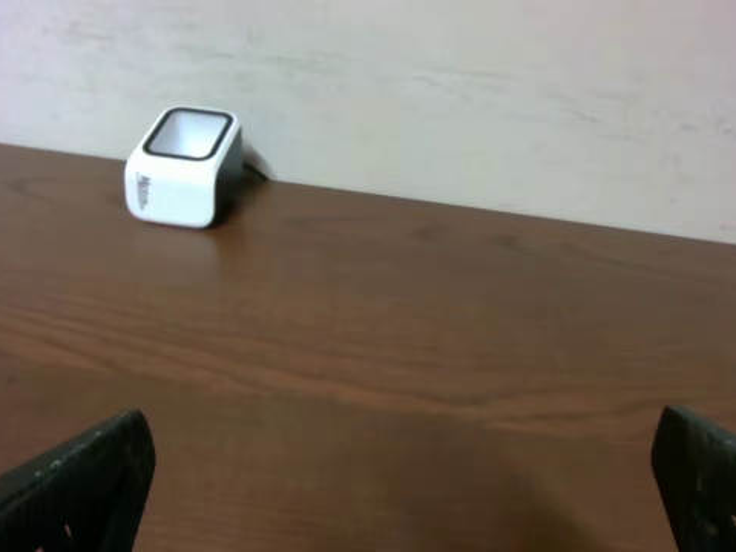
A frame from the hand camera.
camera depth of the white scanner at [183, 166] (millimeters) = 463
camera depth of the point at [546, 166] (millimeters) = 553
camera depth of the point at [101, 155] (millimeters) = 622
